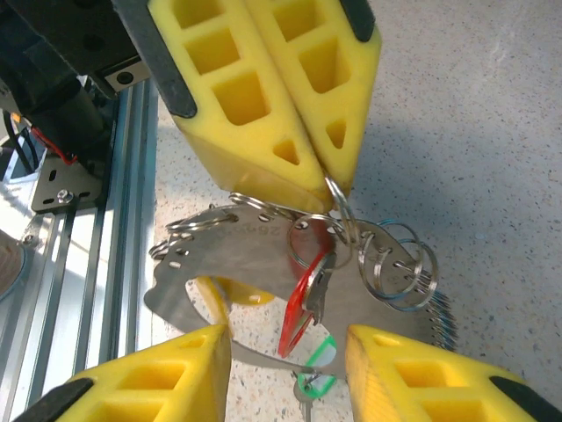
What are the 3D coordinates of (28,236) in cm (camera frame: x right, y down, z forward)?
(-23.7, 2.0, 31.8)

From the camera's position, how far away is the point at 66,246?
312mm

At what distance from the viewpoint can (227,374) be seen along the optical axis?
0.303 ft

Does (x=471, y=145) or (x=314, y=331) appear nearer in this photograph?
(x=314, y=331)

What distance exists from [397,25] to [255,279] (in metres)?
0.518

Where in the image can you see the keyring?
(250, 239)

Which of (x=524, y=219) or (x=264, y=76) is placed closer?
(x=264, y=76)

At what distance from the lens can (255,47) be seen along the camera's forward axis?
75 mm

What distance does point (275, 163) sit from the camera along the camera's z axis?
0.075 meters

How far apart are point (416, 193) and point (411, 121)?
0.102m

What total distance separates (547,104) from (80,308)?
0.515m

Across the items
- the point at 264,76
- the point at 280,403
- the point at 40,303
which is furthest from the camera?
the point at 40,303

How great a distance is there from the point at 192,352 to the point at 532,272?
0.295 metres

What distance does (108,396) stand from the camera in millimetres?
59

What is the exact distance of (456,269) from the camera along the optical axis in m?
0.277

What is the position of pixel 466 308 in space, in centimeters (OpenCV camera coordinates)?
(14.0, 7.1, 25.9)

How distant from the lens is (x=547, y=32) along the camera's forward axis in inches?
18.22

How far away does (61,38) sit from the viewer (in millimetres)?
98
